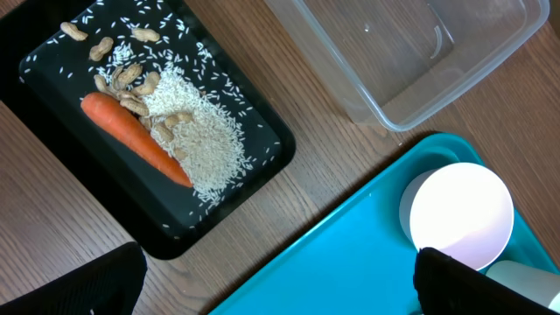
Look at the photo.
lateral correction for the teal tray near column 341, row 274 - Right by 2.8 inches.
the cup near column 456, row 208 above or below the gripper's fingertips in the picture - Above.
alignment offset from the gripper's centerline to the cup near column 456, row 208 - Right by 8.1 inches, then down by 5.0 inches.
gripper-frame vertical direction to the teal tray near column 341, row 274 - Down.
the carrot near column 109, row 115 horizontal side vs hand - Left.
